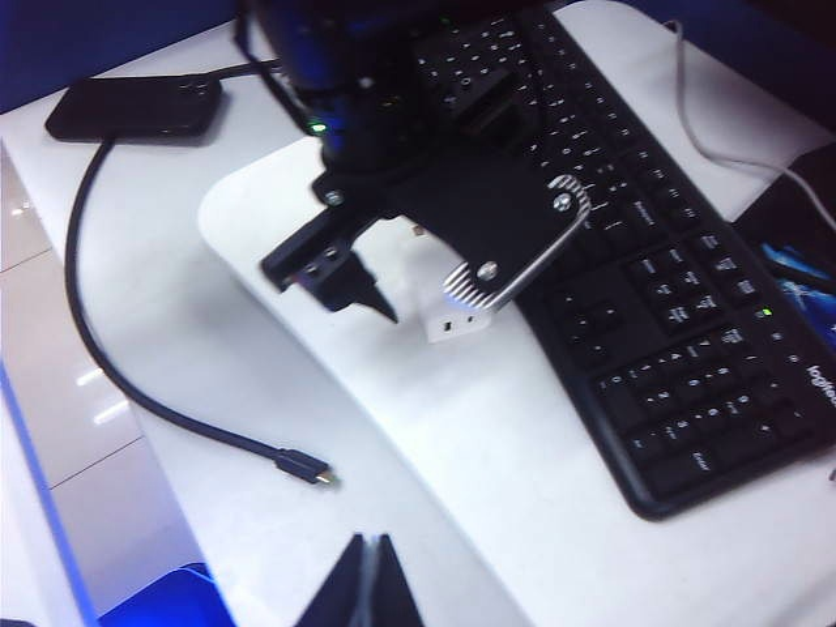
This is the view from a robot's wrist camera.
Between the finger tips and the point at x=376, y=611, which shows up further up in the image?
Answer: the finger tips
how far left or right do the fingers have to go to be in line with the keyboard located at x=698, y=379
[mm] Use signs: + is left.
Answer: -165
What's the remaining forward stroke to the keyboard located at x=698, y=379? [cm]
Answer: 22.0
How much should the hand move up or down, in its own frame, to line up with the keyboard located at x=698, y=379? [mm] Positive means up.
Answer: -136
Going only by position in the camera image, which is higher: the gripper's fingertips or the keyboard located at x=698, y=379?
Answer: the keyboard located at x=698, y=379
